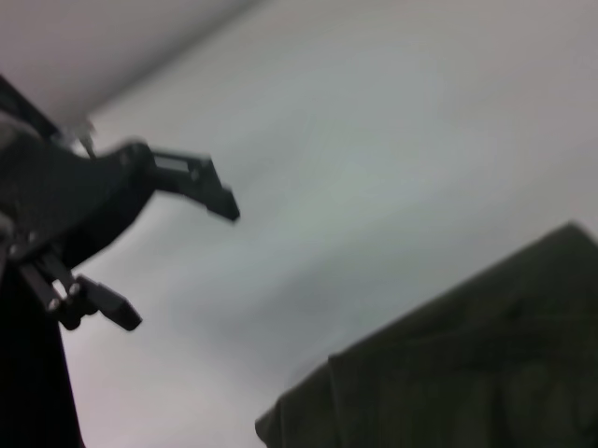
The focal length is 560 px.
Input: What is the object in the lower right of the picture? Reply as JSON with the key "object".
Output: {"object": "dark piece of fabric"}
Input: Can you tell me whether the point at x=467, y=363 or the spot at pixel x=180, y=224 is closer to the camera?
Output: The point at x=467, y=363 is nearer.
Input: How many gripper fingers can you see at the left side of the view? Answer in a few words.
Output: Two fingers.
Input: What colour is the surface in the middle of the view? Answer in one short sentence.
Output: The surface is a pale greyish white.
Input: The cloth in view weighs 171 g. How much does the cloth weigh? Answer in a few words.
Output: 171 g.
